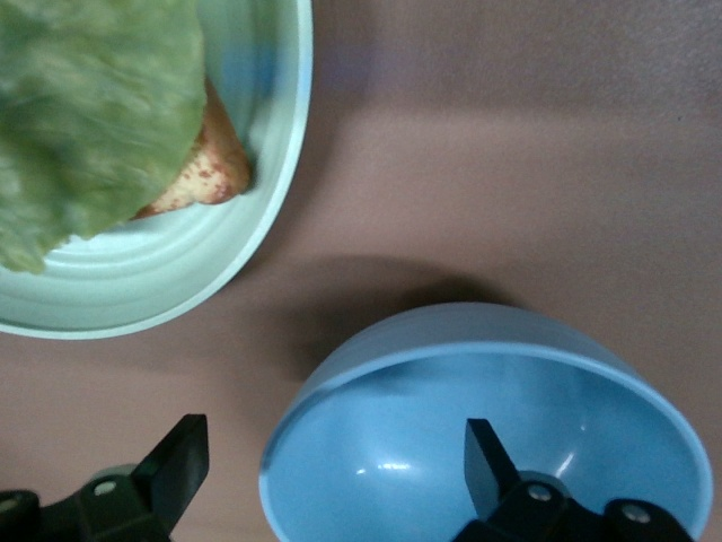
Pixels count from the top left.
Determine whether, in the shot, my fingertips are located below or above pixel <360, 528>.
above
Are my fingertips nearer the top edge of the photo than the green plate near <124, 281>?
no
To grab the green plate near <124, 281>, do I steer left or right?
left
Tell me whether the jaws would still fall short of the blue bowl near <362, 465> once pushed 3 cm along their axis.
no
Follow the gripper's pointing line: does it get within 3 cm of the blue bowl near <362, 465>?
yes
